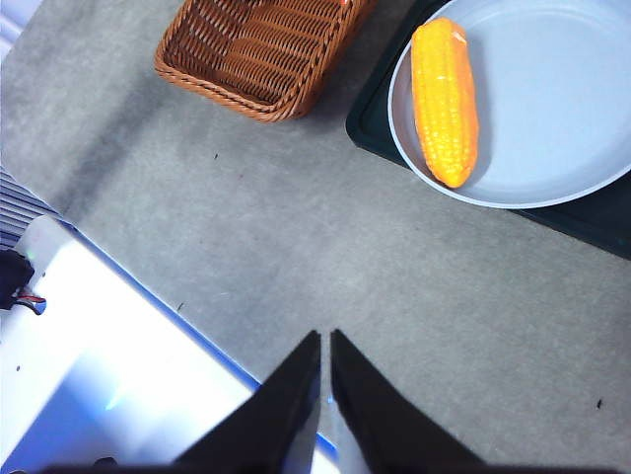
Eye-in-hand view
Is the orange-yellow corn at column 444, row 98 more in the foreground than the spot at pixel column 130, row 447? yes
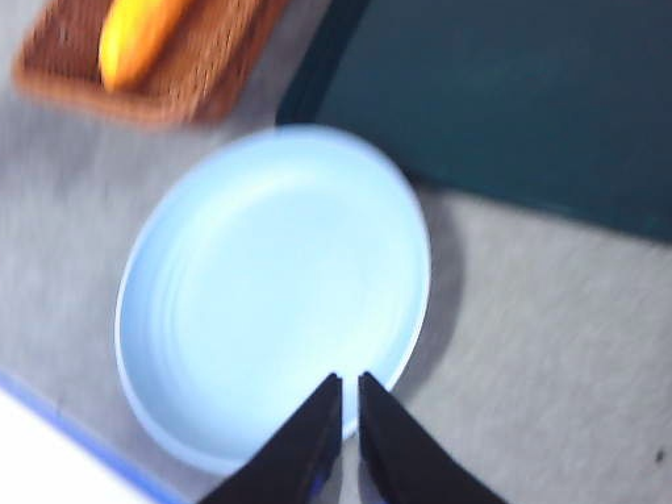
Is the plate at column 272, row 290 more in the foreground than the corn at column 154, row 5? yes
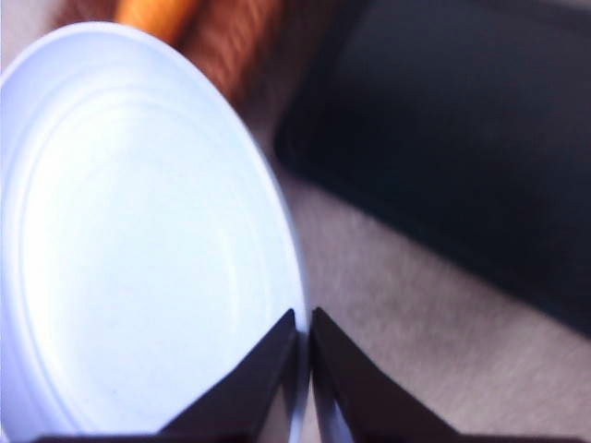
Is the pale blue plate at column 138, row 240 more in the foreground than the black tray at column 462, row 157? yes
